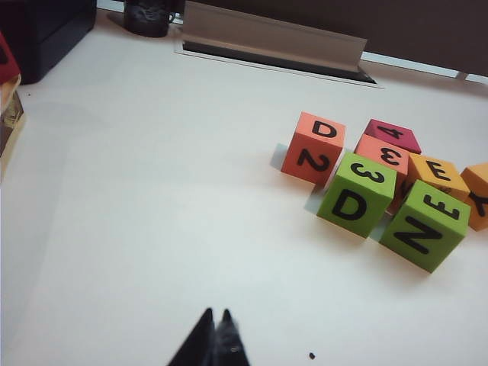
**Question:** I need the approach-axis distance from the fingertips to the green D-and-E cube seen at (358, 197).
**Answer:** Approximately 19.3 cm.

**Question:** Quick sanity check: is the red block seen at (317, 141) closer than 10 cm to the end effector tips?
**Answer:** No.

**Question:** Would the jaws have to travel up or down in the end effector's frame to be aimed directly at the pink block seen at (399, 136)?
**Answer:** Down.

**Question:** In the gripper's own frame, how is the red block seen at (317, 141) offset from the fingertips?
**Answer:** 7.3 cm to the right, 4.9 cm down, 25.3 cm forward.

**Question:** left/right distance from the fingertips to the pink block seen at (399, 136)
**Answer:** 17.2 cm to the right.

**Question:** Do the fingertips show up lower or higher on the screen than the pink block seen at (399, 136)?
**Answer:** Lower.

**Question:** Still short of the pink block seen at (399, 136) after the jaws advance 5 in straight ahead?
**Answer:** Yes.

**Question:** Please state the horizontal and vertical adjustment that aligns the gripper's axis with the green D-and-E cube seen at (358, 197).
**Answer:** 10.1 cm to the right, 7.6 cm down.

